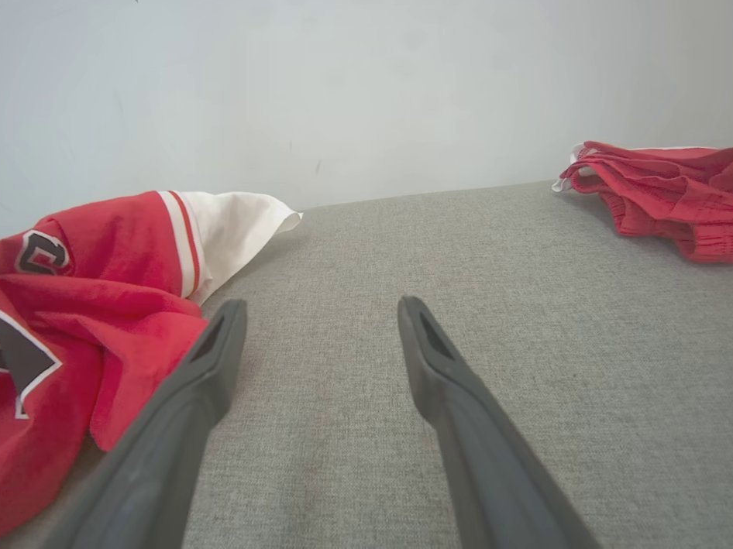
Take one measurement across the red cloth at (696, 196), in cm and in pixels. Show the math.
Real span ≈ 6.8 cm
Edge pixels: (693, 260), (700, 148)
Span in pixels = √((700 - 693)² + (260 - 148)²) = 112 px
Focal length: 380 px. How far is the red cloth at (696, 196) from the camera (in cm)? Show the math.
Distance from the camera = focal length × real span / span in pixels = 380 × 6.8 / 112 = 23.1 cm
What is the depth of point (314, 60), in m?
0.479
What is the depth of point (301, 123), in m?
0.522
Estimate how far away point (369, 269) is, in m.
0.276
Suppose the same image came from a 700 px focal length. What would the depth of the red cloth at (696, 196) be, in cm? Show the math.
Distance from the camera = focal length × real span / span in pixels = 700 × 6.8 / 112 = 42.5 cm
